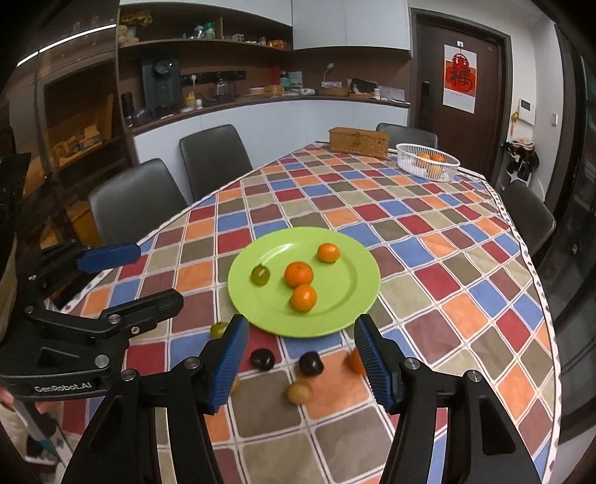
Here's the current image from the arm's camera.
**Question:** For the log: distance between the surface at x=292, y=414 and the surface at x=401, y=324? Tell me briefly.
**Answer:** It comes to 18 centimeters.

**Question:** Please report the distance between the lens and the surface at x=292, y=414. Tell me briefly.
**Answer:** 20 centimeters or so.

**Question:** How far is the surface at x=135, y=109 located from the surface at x=241, y=132? Tell me briefly.
**Answer:** Around 68 centimeters, point to point.

**Question:** Give me the range from the camera to the surface at x=241, y=132. Tell me briefly.
**Answer:** The surface at x=241, y=132 sits about 123 centimeters away.

**Question:** Is distance camera to the surface at x=286, y=146 smaller than 80 centimeters? Return a boolean.
**Answer:** False

**Question:** the depth at the surface at x=135, y=109? Tell me briefly.
**Answer:** The depth is 80 centimeters.

**Question:** Compute the depth of the surface at x=205, y=111 in camera coordinates. Tell me briefly.
**Answer:** It's about 96 centimeters away.

**Question:** Tell me the distance from the viewpoint to the surface at x=401, y=324. Tell me briefly.
**Answer:** Approximately 27 centimeters.

